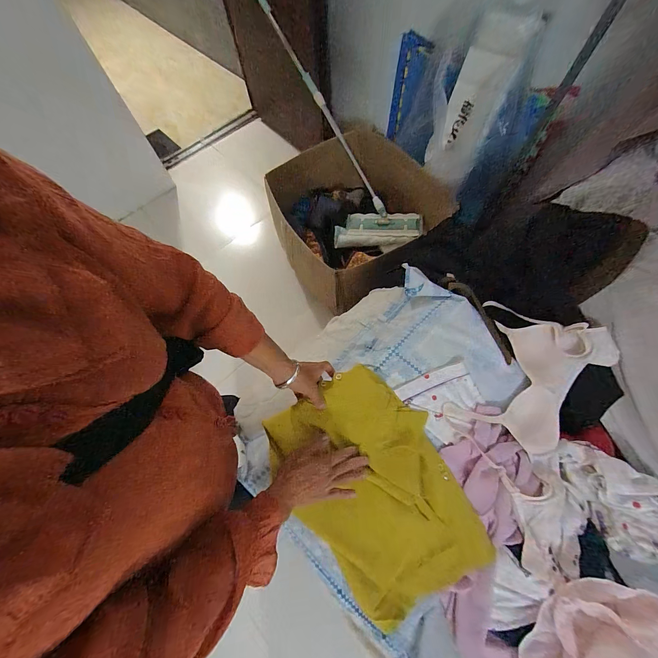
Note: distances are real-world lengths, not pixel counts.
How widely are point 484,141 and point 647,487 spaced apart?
1.103m

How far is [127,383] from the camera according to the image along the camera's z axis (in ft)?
0.717

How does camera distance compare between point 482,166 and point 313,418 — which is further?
point 482,166

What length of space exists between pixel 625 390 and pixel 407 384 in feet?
1.428

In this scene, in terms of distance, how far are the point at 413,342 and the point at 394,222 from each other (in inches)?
34.08

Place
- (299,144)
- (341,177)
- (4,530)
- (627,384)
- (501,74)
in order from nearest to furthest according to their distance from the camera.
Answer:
(4,530), (627,384), (501,74), (341,177), (299,144)

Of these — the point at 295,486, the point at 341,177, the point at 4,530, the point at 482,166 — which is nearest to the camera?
the point at 4,530

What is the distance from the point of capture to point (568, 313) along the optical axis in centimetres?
58.2

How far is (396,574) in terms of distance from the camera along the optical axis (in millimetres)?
483

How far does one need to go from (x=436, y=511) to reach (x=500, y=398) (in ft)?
0.822

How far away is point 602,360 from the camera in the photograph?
567mm

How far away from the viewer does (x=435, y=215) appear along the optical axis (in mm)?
1308

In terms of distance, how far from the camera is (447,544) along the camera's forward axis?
49.9 cm

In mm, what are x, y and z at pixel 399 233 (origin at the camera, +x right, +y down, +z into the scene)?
(311, -424, 1263)

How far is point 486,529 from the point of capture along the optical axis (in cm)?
50.4

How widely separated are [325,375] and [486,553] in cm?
41.5

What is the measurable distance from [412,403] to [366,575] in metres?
0.295

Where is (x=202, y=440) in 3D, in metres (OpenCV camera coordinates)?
(-0.148, 0.130, 0.332)

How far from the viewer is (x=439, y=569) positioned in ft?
1.610

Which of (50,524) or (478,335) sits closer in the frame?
(50,524)

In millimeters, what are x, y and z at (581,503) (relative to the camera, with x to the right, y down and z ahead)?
(473, 328, 533)

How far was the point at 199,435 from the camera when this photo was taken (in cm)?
32.6

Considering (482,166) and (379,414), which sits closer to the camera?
(379,414)
